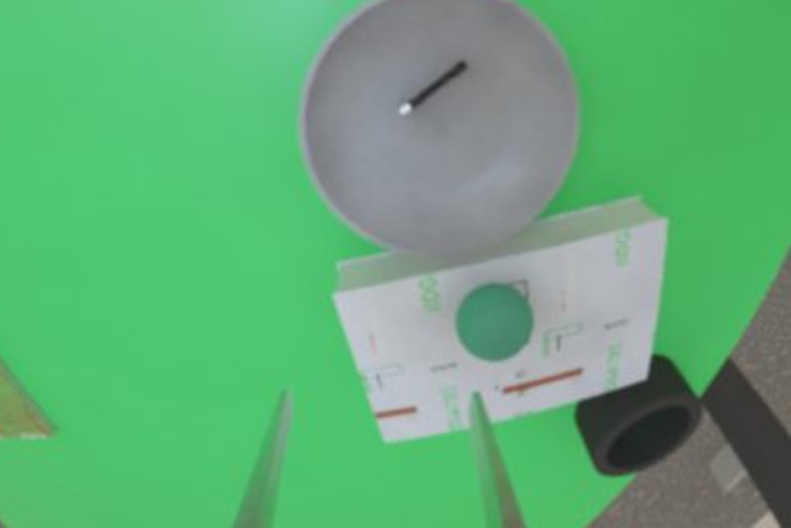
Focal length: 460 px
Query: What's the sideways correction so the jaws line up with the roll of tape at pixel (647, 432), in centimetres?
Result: right: 23.1
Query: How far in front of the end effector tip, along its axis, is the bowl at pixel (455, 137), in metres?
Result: 0.131
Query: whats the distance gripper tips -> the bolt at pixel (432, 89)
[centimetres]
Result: 14.6
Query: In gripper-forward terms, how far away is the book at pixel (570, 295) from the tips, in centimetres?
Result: 10.4
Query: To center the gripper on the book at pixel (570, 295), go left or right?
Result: right
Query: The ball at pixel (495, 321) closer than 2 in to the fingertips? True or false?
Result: False.
